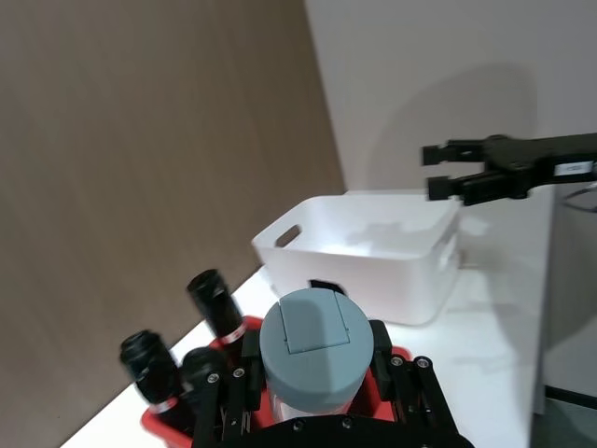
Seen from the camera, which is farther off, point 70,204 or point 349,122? Point 349,122 is the more distant one.
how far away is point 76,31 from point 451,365 My estimate is 62.9 centimeters.
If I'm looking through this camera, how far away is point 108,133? It's about 50.5 centimeters away.
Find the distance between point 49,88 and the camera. It's about 44.6 centimeters away.
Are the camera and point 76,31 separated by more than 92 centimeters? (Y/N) N.
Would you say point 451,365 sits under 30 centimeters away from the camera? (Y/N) N.
